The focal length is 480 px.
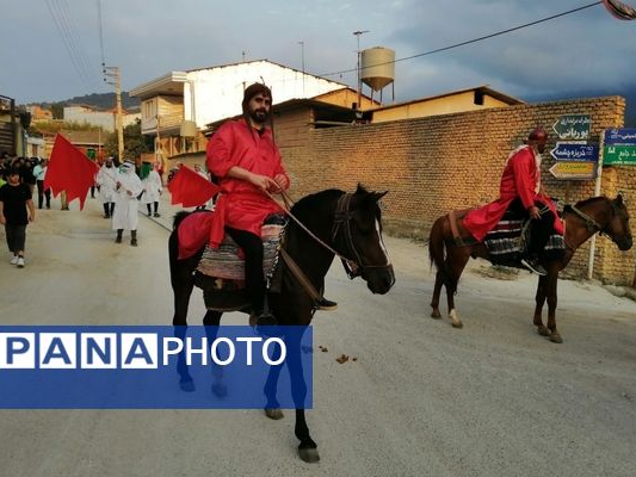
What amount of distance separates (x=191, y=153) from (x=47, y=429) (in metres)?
31.4

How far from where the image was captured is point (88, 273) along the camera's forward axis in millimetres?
8543

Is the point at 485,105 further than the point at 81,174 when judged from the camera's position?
Yes

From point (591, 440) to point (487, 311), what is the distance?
3.65 meters

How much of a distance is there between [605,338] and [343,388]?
153 inches

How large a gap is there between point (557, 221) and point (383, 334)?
261cm

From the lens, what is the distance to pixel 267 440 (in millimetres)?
3462

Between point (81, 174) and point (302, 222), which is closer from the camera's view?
point (302, 222)

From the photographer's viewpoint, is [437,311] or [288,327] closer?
[288,327]

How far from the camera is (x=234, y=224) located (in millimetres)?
3593

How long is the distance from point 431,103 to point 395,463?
18.2 m

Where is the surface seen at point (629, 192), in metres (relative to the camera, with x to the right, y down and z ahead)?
(6.39, -0.94, 9.73)

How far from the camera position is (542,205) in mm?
6066

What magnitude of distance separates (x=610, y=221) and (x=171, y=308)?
5.98 meters

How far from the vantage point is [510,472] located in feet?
10.3

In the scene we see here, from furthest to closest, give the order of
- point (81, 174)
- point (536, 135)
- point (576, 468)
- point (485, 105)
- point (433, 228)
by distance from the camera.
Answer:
point (485, 105), point (433, 228), point (536, 135), point (81, 174), point (576, 468)

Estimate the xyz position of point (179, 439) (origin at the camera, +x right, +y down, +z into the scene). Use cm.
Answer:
(-98, 142, 345)

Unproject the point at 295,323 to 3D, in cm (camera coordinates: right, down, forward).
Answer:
(-16, 60, 341)

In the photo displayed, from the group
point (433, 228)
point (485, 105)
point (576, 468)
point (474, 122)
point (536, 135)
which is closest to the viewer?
point (576, 468)

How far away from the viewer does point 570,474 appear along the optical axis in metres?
3.13

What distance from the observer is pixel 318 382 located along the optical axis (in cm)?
448

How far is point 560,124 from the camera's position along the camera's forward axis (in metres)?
9.86

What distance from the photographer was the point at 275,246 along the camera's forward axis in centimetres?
345
